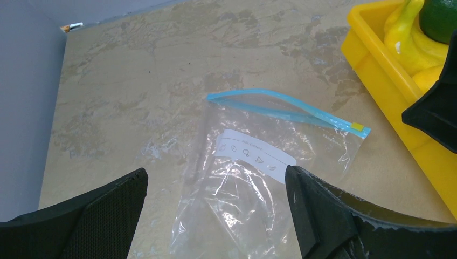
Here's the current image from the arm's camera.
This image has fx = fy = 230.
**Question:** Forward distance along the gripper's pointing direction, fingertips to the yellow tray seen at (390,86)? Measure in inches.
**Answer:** 6.2 in forward.

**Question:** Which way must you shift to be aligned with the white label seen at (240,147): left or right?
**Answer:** The white label seen at (240,147)? right.

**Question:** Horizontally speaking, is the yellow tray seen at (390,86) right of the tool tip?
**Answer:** Yes

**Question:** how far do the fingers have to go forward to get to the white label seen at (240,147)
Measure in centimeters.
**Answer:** About 15.1 cm along the axis.

